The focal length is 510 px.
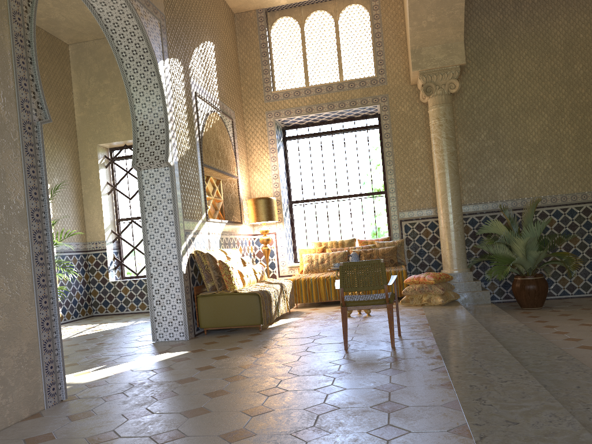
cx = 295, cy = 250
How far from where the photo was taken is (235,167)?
502 inches

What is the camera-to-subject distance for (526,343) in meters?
7.30

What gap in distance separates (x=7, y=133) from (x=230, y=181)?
764cm

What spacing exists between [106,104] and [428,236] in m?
9.78

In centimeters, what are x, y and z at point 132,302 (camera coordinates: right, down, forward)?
(-472, 150, 1474)

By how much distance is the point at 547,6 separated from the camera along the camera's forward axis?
1245cm

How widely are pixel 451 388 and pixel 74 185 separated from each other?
12932mm

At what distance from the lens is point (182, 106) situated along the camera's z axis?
9809 mm

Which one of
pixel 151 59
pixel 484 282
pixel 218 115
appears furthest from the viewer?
pixel 484 282

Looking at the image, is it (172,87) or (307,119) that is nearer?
(172,87)

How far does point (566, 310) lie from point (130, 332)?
9.24 metres

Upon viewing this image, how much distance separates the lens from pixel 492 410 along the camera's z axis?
13.7ft

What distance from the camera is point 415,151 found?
43.1 ft

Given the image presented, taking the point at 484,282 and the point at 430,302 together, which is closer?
the point at 430,302

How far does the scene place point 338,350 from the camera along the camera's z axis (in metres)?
7.09

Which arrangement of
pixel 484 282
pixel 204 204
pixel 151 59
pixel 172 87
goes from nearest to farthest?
1. pixel 151 59
2. pixel 172 87
3. pixel 204 204
4. pixel 484 282

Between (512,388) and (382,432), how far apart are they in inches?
60.8

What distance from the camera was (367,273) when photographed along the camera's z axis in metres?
7.04

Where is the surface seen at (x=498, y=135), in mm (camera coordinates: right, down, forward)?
(5038, -2860, 12727)

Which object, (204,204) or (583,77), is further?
(583,77)

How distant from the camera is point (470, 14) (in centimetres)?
1279

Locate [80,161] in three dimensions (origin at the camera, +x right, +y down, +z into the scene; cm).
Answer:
(-629, -262, 1496)

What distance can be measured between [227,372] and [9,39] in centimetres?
442
